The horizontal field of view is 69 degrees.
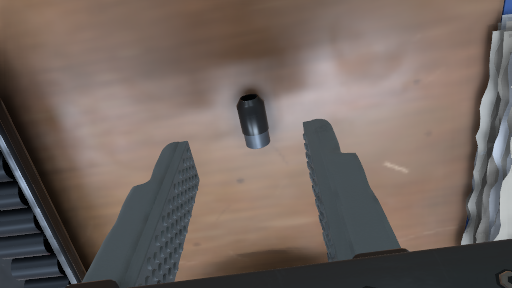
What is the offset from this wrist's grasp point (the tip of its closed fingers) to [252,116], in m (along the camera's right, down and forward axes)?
(0.001, -0.016, 0.025)

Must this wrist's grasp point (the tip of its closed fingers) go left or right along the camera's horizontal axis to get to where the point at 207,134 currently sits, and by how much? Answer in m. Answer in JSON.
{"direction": "left", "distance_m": 0.023}

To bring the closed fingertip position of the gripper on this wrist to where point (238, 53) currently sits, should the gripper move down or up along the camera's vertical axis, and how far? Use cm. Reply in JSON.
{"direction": "up", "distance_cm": 4.6}

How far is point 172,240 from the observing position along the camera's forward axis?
0.113 m

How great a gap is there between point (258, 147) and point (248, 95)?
0.086ft

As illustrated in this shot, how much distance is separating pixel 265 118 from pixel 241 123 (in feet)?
0.039

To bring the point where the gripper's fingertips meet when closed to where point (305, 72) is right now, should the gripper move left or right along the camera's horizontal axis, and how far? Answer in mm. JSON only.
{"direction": "right", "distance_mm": 27}

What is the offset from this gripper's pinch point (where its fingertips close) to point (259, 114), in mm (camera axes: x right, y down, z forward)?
(5, -17, 26)

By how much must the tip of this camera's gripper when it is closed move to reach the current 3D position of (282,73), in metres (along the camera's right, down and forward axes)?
(0.016, -0.038, 0.029)

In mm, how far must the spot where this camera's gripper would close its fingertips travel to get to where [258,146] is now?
34

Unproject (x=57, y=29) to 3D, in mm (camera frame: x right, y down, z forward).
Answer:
(-92, -53, 173)

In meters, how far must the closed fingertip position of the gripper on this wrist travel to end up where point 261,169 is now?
0.056

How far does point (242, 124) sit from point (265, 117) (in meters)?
0.012

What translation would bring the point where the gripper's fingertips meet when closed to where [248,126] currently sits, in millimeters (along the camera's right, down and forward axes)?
(-1, -12, 28)

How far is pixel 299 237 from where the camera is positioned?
0.754ft

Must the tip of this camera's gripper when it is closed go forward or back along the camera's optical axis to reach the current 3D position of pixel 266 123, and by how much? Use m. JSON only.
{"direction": "forward", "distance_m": 0.031}

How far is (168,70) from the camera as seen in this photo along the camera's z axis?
7.14 inches

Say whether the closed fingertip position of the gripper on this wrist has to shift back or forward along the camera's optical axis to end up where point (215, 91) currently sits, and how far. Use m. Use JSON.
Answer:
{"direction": "forward", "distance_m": 0.034}

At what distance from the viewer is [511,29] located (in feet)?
0.542

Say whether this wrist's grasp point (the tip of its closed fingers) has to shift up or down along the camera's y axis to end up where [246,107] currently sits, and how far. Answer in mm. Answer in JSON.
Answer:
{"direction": "up", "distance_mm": 21}
